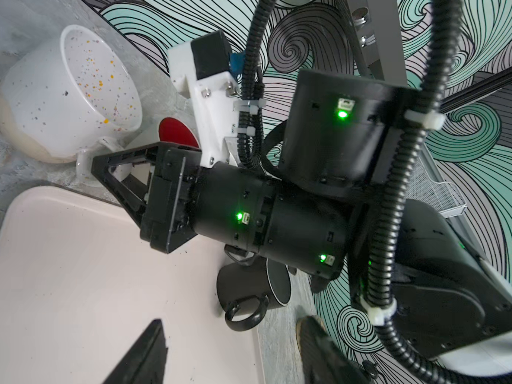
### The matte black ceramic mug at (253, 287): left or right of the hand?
right

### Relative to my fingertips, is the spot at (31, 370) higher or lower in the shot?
lower

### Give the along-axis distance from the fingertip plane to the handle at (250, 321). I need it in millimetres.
166 mm

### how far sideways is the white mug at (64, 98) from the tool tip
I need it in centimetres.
left by 12 cm

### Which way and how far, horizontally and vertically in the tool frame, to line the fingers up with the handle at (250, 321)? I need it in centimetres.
right by 3 cm, down by 22 cm

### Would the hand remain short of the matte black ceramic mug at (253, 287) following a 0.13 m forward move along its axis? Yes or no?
yes

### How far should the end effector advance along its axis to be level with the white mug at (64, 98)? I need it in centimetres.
13 cm

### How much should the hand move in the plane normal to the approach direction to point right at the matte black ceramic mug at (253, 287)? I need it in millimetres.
right by 35 mm, down by 209 mm

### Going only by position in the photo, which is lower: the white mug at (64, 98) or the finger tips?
the finger tips

